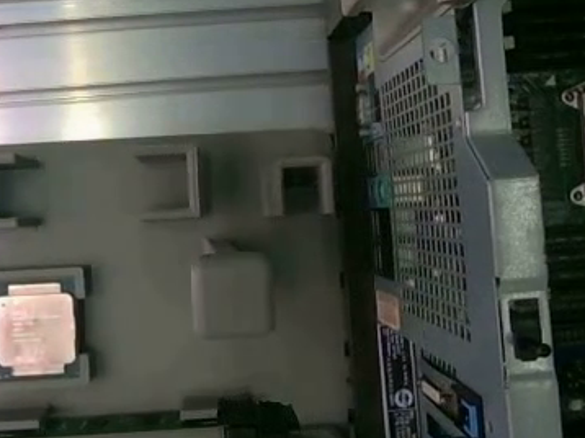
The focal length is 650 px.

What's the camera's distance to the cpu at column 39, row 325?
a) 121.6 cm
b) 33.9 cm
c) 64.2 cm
b
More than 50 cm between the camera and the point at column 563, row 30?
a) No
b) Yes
a
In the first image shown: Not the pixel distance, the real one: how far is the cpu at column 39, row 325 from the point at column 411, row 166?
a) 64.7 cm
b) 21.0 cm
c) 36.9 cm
b
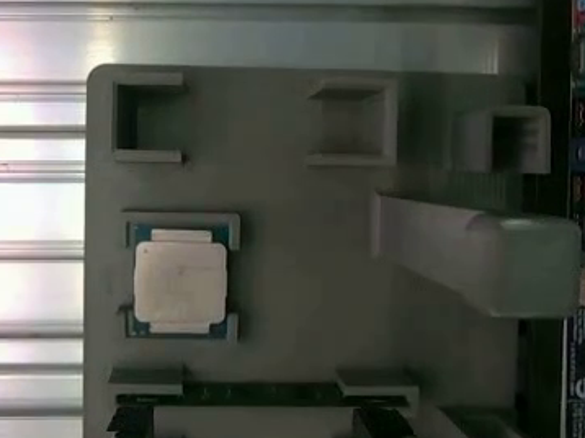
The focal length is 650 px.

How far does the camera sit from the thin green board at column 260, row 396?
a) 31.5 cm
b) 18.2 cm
a
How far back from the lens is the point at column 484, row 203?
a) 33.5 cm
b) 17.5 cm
a
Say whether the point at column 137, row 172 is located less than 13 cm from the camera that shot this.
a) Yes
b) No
b
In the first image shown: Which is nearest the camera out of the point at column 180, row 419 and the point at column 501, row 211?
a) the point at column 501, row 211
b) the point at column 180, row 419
a
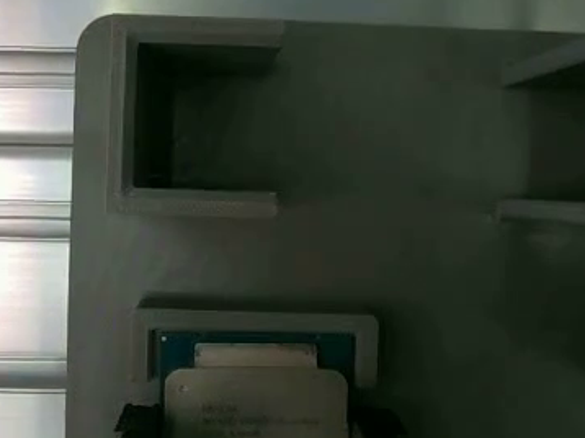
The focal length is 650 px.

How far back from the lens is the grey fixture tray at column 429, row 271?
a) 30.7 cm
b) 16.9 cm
b
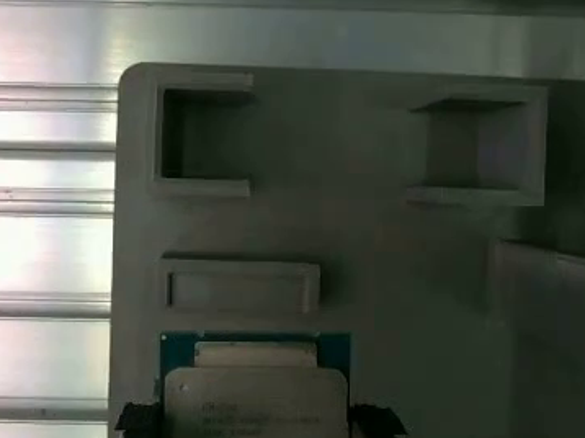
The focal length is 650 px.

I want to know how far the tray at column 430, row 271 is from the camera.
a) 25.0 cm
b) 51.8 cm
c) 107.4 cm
a
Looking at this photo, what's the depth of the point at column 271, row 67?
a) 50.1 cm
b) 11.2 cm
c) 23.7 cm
c
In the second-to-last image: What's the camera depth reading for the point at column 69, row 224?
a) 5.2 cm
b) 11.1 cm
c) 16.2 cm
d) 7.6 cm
c
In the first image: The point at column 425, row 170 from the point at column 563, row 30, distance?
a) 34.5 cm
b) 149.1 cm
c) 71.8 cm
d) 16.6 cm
d
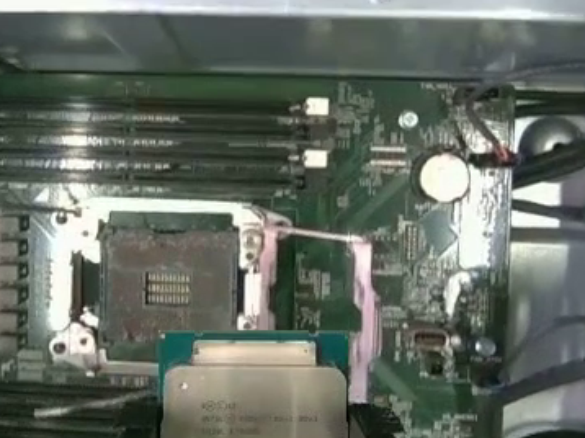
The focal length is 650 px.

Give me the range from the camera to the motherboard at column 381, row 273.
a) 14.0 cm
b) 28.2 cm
b
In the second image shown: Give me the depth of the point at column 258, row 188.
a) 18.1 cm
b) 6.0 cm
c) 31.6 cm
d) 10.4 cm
c
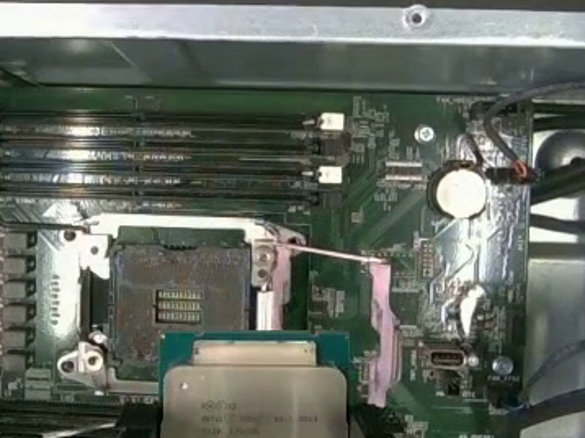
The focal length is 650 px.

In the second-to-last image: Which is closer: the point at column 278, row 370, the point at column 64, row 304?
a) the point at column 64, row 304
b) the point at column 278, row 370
b
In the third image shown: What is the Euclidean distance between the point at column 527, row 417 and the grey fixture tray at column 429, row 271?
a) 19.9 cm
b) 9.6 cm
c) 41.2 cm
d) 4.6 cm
d
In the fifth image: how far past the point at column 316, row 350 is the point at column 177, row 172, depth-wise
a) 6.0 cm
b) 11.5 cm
b
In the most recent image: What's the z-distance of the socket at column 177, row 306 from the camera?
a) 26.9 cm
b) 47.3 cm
a
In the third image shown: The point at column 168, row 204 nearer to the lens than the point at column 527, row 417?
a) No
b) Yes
b
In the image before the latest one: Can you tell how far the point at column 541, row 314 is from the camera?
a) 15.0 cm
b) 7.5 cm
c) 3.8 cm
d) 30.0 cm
d
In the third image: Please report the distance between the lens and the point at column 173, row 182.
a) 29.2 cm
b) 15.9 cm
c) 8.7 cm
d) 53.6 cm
b
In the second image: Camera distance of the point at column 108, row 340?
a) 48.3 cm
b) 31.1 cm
b
